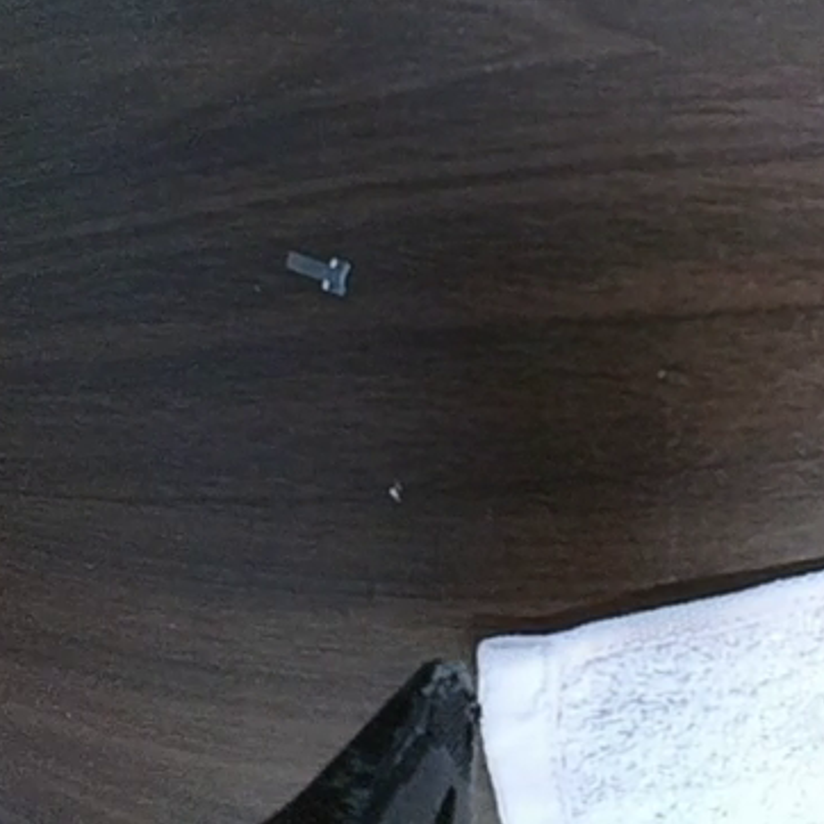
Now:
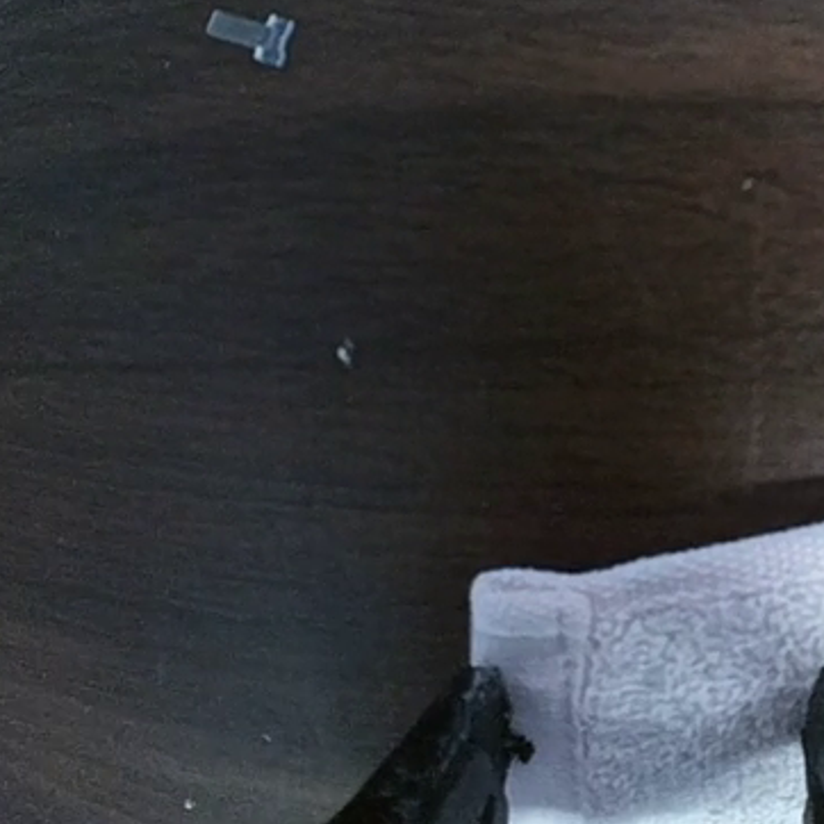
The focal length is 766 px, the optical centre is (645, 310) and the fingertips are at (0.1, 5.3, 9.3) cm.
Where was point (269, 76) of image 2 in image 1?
[334, 301]
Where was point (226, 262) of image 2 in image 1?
[309, 430]
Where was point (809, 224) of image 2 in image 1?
[704, 397]
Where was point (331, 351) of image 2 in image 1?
[385, 491]
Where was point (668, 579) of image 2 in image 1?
[617, 638]
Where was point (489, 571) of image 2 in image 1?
[489, 637]
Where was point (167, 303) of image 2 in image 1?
[264, 457]
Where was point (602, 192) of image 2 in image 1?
[564, 383]
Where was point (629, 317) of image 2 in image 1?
[585, 465]
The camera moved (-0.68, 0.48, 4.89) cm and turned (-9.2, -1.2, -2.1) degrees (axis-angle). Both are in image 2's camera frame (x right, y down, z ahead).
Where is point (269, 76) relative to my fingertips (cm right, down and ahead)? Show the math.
In image 1: (334, 301)
Lens distortion: too large to triangulate
Depth: about 9.0 cm
Right of the camera: about -5.0 cm
Down from the camera: about -3.1 cm
From the fingertips = (right, down, depth) - fingertips = (-5.0, -3.1, 9.0) - (0.1, 5.3, 9.3) = (-5.1, -8.4, -0.3) cm
Between the fingers? no
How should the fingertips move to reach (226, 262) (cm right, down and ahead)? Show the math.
In image 1: (309, 430)
Lens distortion: too large to triangulate
Depth: about 9.1 cm
Right of the camera: about -5.6 cm
Down from the camera: about -0.6 cm
From the fingertips = (right, down, depth) - fingertips = (-5.6, -0.6, 9.1) - (0.1, 5.3, 9.3) = (-5.7, -5.9, -0.2) cm
Between the fingers? no
